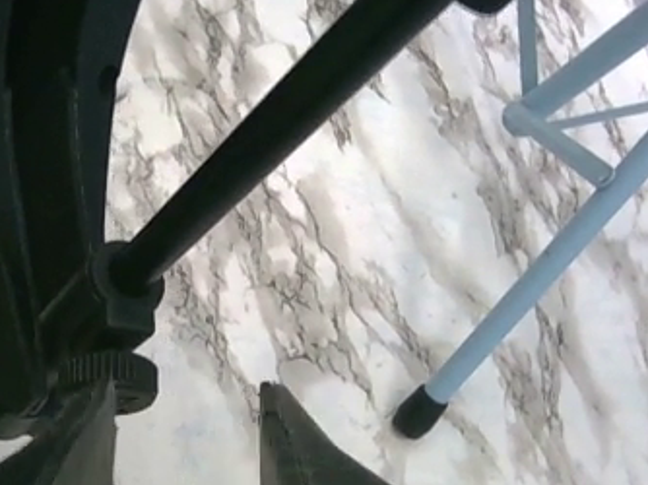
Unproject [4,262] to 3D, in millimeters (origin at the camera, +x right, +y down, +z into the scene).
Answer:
(-74, 4, 169)

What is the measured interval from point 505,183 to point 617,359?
134 millimetres

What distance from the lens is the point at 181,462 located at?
340mm

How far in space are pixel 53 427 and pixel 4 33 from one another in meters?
0.085

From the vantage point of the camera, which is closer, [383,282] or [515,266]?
[383,282]

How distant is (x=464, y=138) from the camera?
525 millimetres

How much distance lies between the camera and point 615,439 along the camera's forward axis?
0.481 metres

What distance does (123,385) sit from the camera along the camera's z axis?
0.511 feet

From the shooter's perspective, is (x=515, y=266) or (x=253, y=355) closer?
(x=253, y=355)

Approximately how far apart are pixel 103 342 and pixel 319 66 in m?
0.079

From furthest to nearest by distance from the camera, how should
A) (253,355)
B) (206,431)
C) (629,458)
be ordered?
(629,458) → (253,355) → (206,431)

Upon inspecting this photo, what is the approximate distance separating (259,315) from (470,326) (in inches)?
5.40

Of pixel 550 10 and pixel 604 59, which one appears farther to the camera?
pixel 550 10

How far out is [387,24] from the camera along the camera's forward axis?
0.111m

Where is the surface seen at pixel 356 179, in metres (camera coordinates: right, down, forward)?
(0.018, -0.037, 0.464)

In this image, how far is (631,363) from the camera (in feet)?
1.690

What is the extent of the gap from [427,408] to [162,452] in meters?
0.137

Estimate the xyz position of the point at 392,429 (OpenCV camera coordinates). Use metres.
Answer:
(0.036, 0.099, 0.404)

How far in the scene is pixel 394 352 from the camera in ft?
1.394

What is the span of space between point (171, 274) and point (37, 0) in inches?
8.62

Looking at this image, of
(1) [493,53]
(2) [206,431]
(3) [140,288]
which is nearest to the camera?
(3) [140,288]

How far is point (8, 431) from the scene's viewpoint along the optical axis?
208mm

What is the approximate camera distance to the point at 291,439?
0.110 m
